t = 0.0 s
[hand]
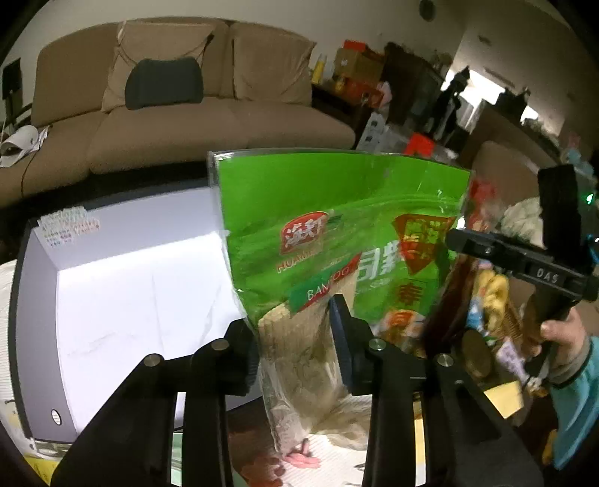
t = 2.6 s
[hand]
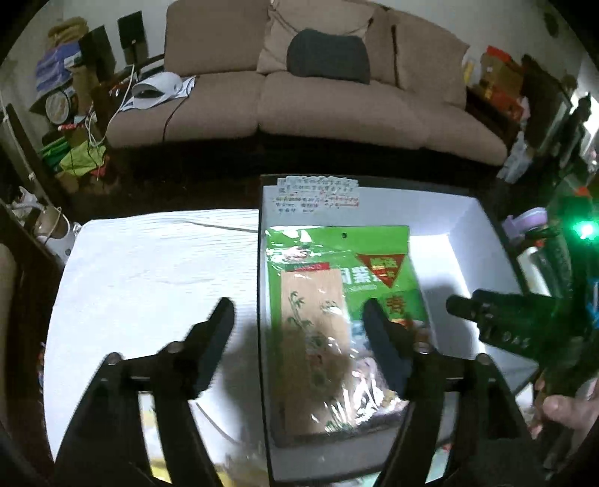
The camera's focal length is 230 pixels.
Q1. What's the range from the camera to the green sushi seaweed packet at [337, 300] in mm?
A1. Around 272 mm

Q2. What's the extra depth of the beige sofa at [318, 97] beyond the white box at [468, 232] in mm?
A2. Around 390 mm

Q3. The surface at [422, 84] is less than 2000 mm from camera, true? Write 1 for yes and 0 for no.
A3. 1

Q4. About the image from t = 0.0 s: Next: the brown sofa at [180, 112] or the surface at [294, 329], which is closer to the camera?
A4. The surface at [294, 329]

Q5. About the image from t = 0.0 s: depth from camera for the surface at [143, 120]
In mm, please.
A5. Around 656 mm

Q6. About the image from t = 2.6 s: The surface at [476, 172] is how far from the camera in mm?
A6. Around 860 mm

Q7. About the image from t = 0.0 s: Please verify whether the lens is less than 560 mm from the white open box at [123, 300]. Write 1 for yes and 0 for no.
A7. 1

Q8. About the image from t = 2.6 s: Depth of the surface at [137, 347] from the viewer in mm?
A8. Around 216 mm

